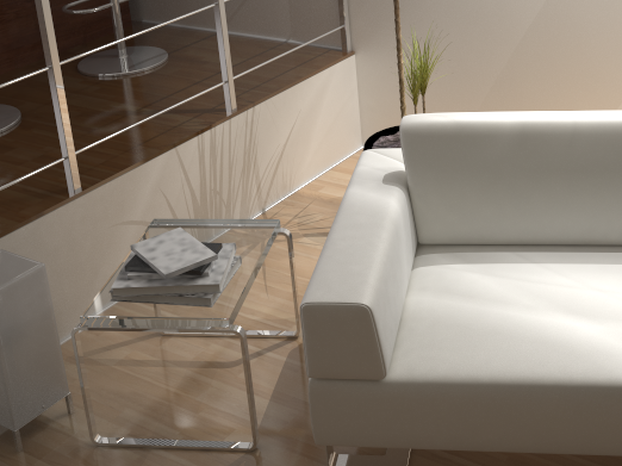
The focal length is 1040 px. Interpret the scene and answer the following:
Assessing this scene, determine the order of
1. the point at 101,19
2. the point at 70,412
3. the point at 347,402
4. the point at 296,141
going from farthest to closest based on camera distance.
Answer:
1. the point at 101,19
2. the point at 296,141
3. the point at 70,412
4. the point at 347,402

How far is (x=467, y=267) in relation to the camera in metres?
2.84

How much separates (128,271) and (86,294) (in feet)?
2.32

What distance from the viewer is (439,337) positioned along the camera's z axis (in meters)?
2.57

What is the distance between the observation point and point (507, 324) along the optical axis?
8.46 ft

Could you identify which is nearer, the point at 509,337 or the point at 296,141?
the point at 509,337

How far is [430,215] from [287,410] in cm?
67

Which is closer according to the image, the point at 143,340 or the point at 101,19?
the point at 143,340

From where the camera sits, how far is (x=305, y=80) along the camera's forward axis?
4.21 metres

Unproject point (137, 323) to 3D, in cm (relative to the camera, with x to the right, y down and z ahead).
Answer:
(-44, 22, 280)

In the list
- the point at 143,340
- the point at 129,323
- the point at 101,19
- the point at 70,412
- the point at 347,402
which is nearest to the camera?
the point at 347,402

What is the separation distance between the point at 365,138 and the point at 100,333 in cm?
160

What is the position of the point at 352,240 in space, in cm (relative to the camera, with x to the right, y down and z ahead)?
(10, 2, 266)

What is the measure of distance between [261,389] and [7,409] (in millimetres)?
688

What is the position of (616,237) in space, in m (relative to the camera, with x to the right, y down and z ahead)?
(0.84, 0.02, 2.84)

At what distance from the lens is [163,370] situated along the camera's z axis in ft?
10.8

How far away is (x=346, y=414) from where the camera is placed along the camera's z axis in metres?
2.54

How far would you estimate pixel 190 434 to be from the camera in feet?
9.87

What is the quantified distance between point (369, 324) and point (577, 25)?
186 centimetres

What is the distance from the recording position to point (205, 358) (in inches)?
131

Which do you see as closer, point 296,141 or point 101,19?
point 296,141

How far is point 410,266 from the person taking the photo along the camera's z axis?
285 centimetres

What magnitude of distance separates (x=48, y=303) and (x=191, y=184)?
0.95 metres
